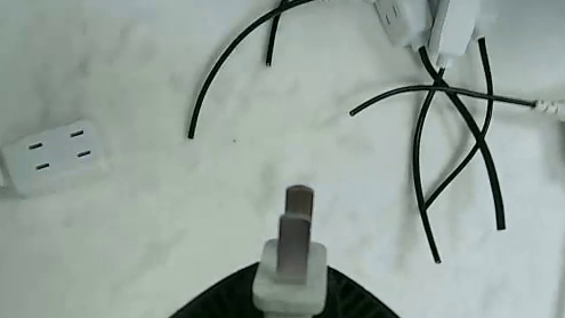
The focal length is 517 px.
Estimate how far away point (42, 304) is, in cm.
29.7
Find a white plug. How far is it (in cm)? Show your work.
Location: (293, 265)
Endpoints: (254, 297), (326, 297)
Apparent size = 326 - 254 = 72 px
Physical size ~ 1.6 cm
Depth = focal length * physical size / apparent size = 517 * 1.6 / 72 = 11.5 cm
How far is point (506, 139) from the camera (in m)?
0.350
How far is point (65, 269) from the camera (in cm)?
30.1
